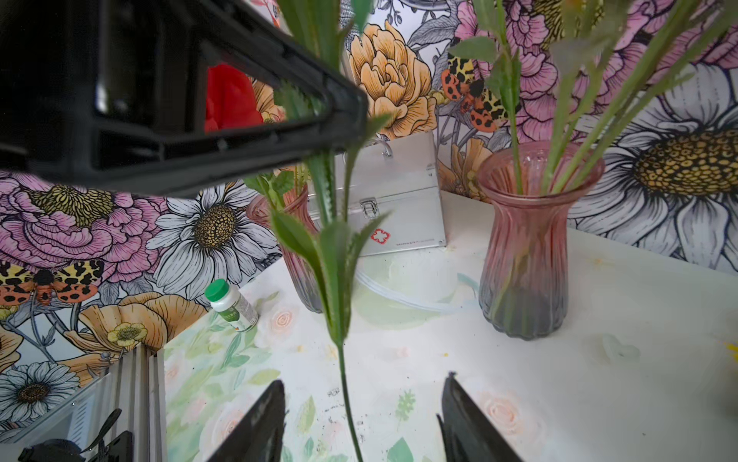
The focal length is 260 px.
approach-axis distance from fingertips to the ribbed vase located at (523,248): 17.3cm
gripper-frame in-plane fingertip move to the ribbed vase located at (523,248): right: 16.4cm, down: 3.6cm
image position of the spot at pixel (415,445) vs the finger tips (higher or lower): lower
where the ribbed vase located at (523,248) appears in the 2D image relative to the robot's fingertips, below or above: above
